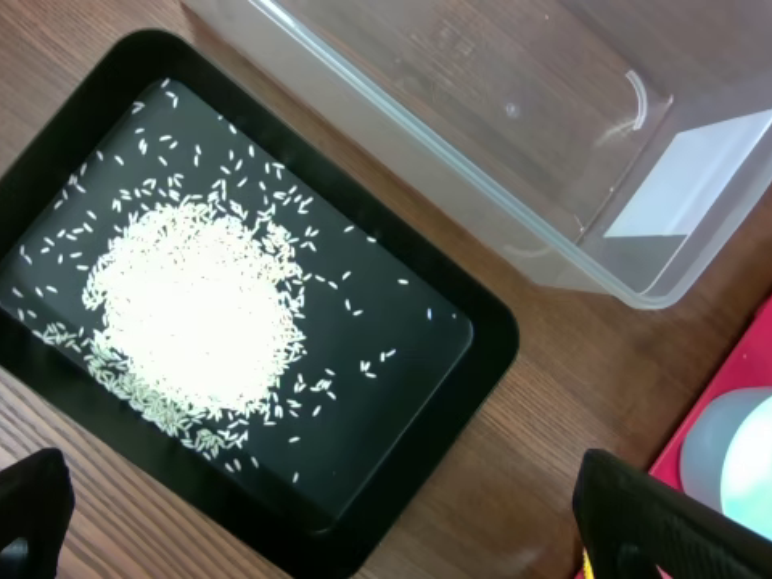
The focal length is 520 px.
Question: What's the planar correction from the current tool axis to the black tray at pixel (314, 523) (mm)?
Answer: Shift 8 millimetres left and 192 millimetres down.

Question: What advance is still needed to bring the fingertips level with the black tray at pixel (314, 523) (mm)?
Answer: About 149 millimetres, forward only.

